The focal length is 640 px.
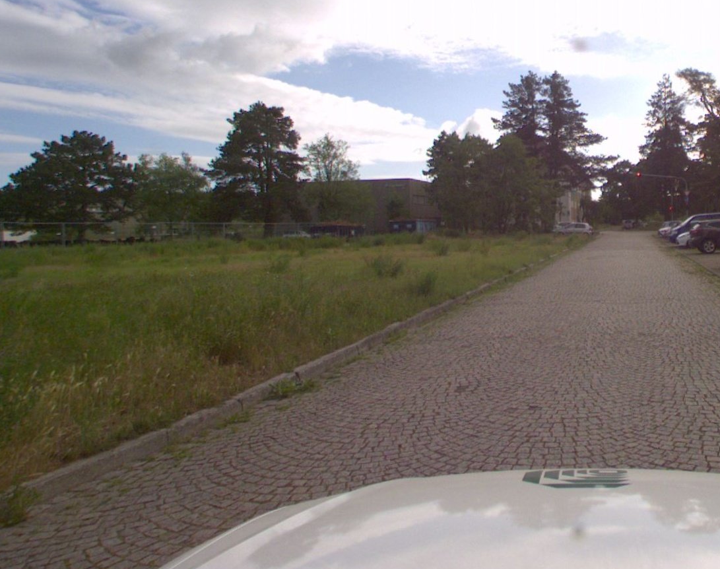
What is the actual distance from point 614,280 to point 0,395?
502 inches

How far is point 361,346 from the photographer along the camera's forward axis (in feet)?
30.2

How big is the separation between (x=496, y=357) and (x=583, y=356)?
0.99 metres

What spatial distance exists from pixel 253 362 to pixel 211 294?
425 cm

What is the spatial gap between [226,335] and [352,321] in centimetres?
230

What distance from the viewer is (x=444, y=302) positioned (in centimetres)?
1290

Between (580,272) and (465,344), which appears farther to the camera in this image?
(580,272)

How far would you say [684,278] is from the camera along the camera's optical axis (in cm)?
1464

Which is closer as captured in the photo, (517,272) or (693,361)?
(693,361)

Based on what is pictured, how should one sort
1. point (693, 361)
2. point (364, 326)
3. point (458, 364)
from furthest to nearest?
point (364, 326), point (458, 364), point (693, 361)

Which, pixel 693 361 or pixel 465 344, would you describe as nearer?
pixel 693 361

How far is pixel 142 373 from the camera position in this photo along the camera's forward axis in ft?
22.1

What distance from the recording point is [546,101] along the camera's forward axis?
75.0 metres

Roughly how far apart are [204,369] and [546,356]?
3.53 m

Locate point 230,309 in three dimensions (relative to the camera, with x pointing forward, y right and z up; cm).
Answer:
(1018, -167, -32)

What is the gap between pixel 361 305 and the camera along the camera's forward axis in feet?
35.9

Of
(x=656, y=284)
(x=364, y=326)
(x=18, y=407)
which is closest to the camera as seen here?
(x=18, y=407)

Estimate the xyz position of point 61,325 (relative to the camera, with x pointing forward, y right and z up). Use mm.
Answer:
(10012, -3607, -462)

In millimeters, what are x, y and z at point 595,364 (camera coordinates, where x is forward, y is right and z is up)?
(6676, 2523, -900)

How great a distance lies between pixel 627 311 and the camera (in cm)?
972

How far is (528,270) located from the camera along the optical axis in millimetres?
21098

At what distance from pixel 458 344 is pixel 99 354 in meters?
3.80

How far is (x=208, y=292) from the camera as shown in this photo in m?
12.2
